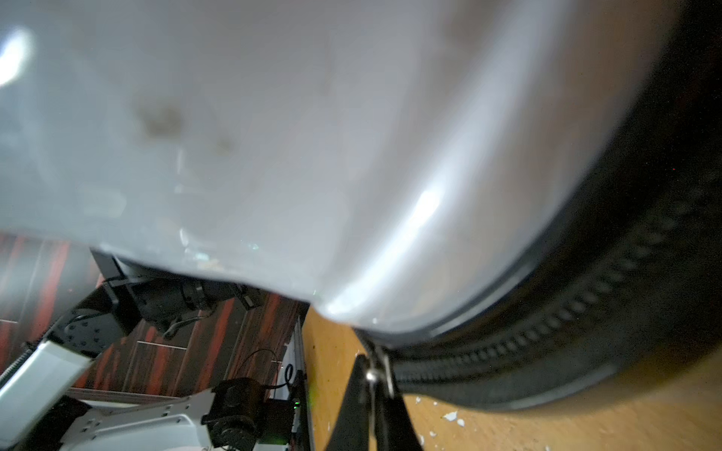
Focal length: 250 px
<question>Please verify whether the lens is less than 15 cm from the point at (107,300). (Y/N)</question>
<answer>N</answer>
